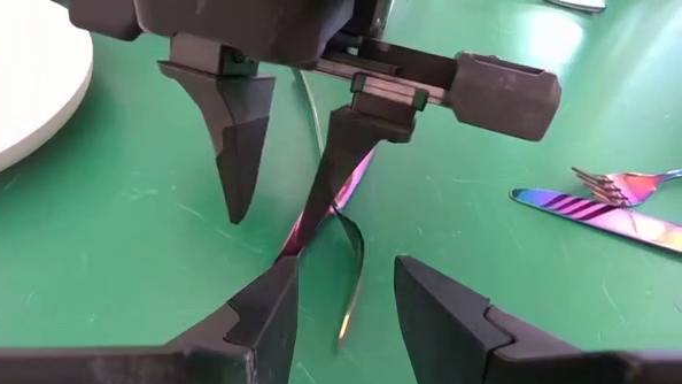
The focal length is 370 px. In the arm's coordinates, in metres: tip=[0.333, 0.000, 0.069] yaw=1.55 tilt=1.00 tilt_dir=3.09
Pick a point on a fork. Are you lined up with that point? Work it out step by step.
Fork: at (625, 189)
Spot straight below the gripper: (331, 351)
Gap right in the image ≈ 0.178 m
Gap up in the image ≈ 0.095 m
Image right, in the arm's axes = (cos(yaw), sin(yaw)) = (cos(1.55), sin(1.55)) = (0.021, 1.000)
Image up, in the arm's axes = (-sin(yaw), cos(yaw)) = (-1.000, 0.021)
Move = gap right × image right + gap up × image up = 0.178 × (0.021, 1.000) + 0.095 × (-1.000, 0.021) = (-0.091, 0.180) m
Target = tip + move = (0.333, 0.000) + (-0.091, 0.180) = (0.242, 0.180) m
Distance to move = √((-0.091)² + 0.180²) = 0.202 m
Lined up (within 0.02 m)? 0.202 ≥ 0.02, so no
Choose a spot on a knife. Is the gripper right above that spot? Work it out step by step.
Knife: at (642, 228)
Spot straight below the gripper: (331, 351)
Gap right in the image ≈ 0.179 m
Gap up in the image ≈ 0.070 m
Image right, in the arm's axes = (cos(yaw), sin(yaw)) = (cos(1.55), sin(1.55)) = (0.021, 1.000)
Image up, in the arm's axes = (-sin(yaw), cos(yaw)) = (-1.000, 0.021)
Move = gap right × image right + gap up × image up = 0.179 × (0.021, 1.000) + 0.070 × (-1.000, 0.021) = (-0.066, 0.180) m
Target = tip + move = (0.333, 0.000) + (-0.066, 0.180) = (0.267, 0.180) m
Distance to move = √((-0.066)² + 0.180²) = 0.192 m
Lined up (within 0.02 m)? 0.192 ≥ 0.02, so no
